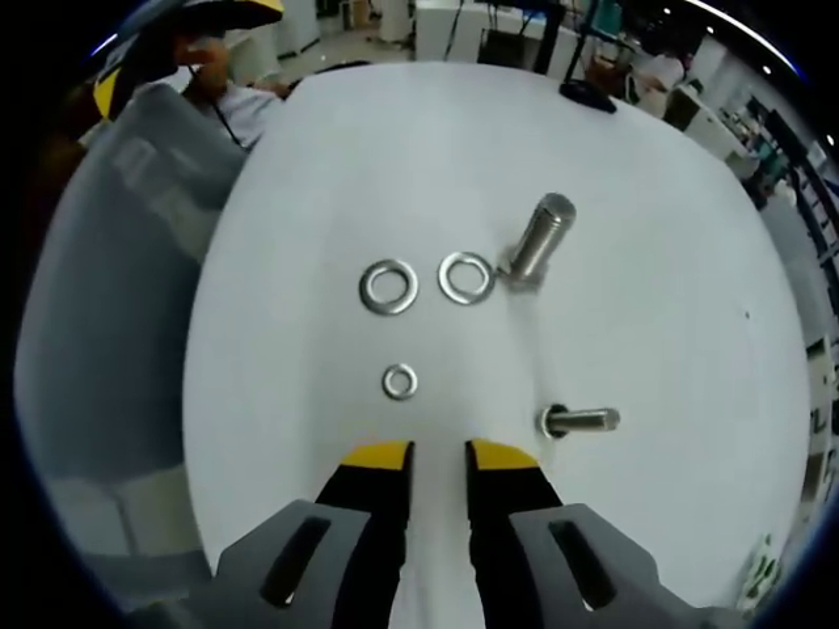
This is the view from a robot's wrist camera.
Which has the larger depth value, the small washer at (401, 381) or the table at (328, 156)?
Between the small washer at (401, 381) and the table at (328, 156), the object deeper in the scene is the table.

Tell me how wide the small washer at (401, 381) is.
From the image, the width of the small washer at (401, 381) is estimated at 1.9 cm.

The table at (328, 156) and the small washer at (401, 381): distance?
The distance of the table at (328, 156) from the small washer at (401, 381) is about 20.9 cm.

